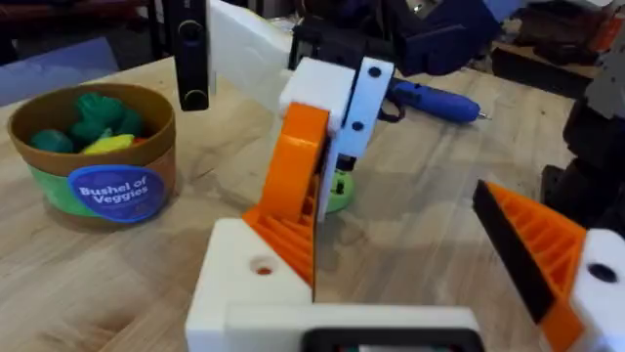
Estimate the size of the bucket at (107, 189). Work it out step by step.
Physical span ≈ 14.9 cm
Edge pixels: (91, 84), (91, 226)
Span in pixels = 226 − 84 = 142 px
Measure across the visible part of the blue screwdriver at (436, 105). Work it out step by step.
Physical span ≈ 4.6 cm
Edge pixels: (434, 115), (441, 90)
Span in pixels = √((441 − 434)² + (115 − 90)²) = 26 px
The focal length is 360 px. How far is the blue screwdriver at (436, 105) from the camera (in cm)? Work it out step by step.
Distance from the camera = focal length × physical span / span in pixels = 360 × 4.6 / 26 = 63.7 cm
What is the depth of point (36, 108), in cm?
34.0
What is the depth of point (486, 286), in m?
0.36
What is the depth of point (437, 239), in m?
0.40
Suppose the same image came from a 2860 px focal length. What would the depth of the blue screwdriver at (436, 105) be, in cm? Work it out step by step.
Distance from the camera = focal length × physical span / span in pixels = 2860 × 4.6 / 26 = 506.0 cm
